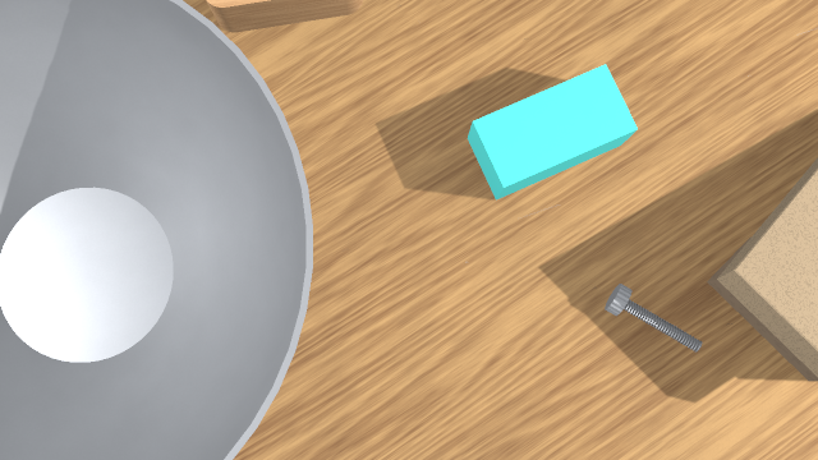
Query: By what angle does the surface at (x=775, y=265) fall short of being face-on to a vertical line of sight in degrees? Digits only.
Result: 18
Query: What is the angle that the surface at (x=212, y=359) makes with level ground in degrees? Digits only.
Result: 44
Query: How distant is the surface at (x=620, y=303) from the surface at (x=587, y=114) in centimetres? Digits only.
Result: 9
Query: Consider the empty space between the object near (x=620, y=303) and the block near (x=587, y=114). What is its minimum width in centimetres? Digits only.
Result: 6
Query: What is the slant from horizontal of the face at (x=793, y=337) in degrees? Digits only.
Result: 71
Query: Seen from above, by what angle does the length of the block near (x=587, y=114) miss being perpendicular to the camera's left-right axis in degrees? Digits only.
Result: 62
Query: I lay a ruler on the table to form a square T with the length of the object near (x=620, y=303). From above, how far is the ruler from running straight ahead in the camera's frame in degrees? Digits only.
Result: 31
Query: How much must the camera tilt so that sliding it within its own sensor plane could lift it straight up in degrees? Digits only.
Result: 81
